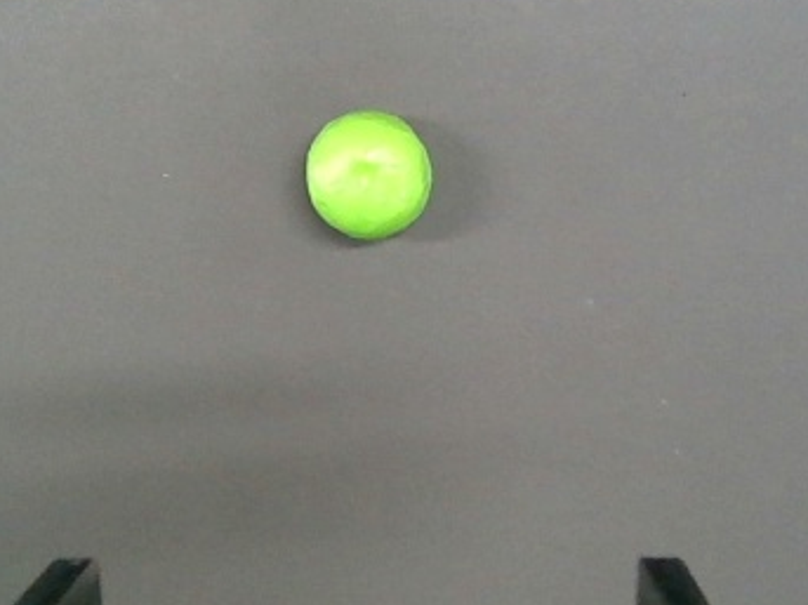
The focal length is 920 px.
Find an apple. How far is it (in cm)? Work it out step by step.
Position in the image: (368, 173)
Edge pixels: (368, 111), (368, 241)
Apparent span = 241 - 111 = 130 px
True span ~ 7.7 cm
Depth = focal length * true span / apparent span = 920 * 7.7 / 130 = 54.5 cm
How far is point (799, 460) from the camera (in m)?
0.630
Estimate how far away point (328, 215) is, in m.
0.545
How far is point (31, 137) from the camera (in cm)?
60.1
